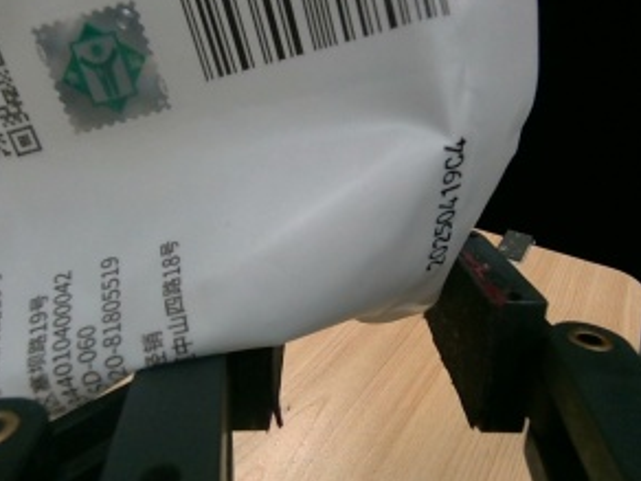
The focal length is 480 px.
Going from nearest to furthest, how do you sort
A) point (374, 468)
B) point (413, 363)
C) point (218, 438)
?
1. point (218, 438)
2. point (374, 468)
3. point (413, 363)

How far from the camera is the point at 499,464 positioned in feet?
0.716

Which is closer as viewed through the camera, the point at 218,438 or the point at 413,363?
the point at 218,438

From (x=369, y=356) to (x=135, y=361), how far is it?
0.223m

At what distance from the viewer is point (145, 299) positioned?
0.208ft

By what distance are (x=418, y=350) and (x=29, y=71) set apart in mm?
253

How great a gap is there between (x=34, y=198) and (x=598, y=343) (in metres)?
0.083

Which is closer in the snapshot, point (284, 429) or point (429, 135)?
point (429, 135)

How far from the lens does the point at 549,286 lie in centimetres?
33.7

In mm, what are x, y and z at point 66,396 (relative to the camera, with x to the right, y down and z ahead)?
(-34, 21, 63)

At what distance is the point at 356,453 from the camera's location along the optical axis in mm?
220

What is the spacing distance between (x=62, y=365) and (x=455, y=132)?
0.199 feet

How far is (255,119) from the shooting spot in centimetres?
6.4

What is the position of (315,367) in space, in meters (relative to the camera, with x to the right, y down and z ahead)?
(-0.003, 0.070, 0.264)

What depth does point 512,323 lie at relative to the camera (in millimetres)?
70

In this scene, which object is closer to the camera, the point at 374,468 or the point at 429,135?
the point at 429,135

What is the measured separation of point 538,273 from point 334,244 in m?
0.330

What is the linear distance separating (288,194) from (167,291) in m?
0.021

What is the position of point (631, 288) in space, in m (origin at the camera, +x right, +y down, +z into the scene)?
(0.219, 0.034, 0.338)

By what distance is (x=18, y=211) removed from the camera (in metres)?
0.067

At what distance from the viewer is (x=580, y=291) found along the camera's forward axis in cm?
33.4

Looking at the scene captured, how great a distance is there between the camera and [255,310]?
2.43 inches

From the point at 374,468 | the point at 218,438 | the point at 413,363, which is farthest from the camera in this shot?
the point at 413,363
